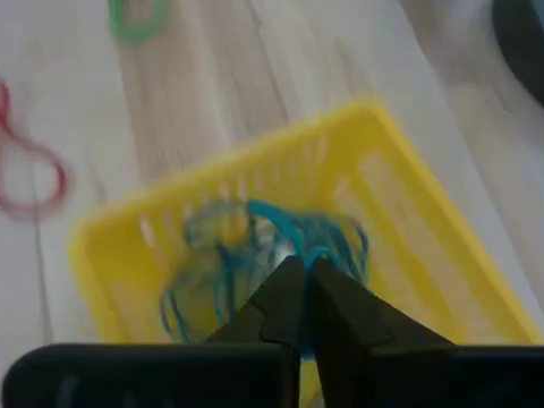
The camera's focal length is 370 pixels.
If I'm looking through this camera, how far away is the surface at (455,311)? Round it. 5 in.
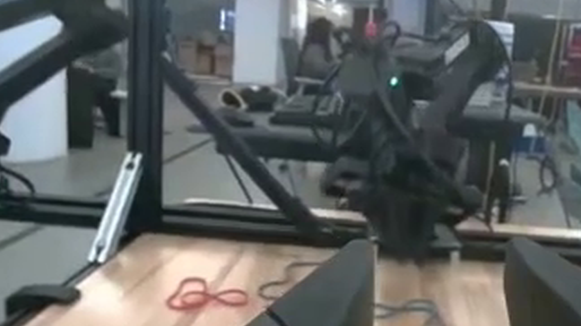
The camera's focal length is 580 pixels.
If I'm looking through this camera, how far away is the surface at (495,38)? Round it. 33 in.
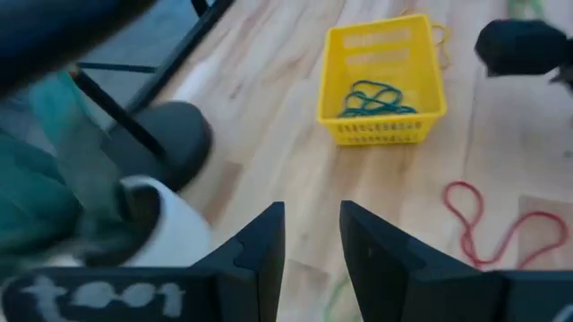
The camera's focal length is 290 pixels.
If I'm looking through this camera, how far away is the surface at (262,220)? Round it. 3 in.
